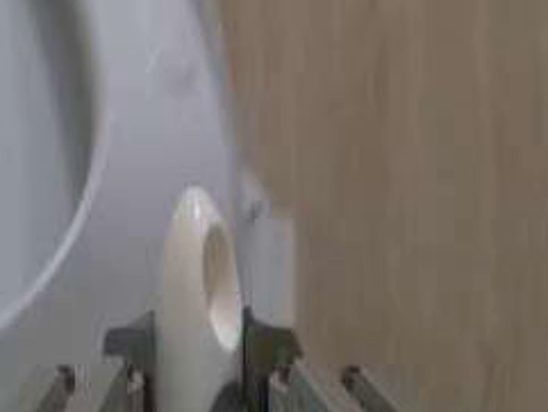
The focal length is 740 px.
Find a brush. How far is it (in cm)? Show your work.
Location: (194, 331)
Edges: (155, 311), (241, 313)
Apparent span = √((241 − 155)² + (313 − 311)²) = 86 px
Real span ≈ 2.2 cm
Distance from the camera = focal length × real span / apparent span = 740 × 2.2 / 86 = 18.9 cm
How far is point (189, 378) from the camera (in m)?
0.181
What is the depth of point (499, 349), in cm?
60.3
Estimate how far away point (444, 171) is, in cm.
65.8
